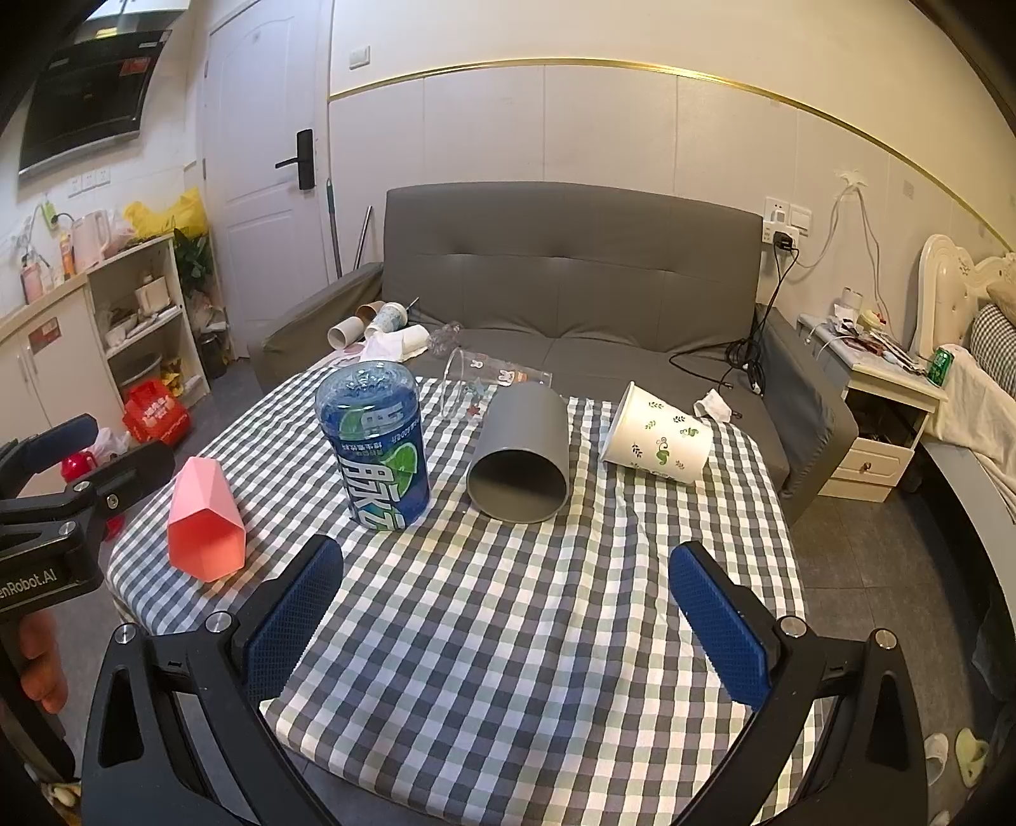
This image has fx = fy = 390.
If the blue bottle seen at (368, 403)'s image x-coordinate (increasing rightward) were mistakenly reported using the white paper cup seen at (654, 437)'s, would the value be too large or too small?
Too large.
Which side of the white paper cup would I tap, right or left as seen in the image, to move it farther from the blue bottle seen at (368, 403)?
Left.
